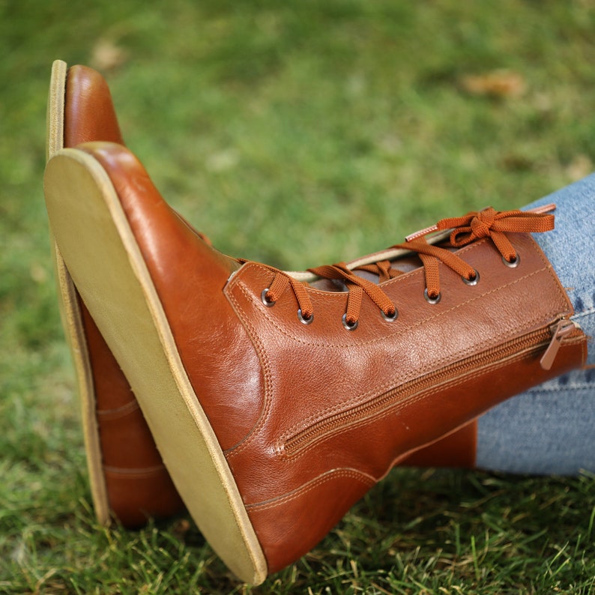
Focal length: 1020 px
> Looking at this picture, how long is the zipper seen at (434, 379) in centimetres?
17.0 cm
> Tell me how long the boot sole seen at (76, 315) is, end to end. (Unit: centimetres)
24.9 cm
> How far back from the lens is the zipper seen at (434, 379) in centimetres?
54.4 cm
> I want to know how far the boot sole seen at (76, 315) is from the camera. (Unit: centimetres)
54.1 cm
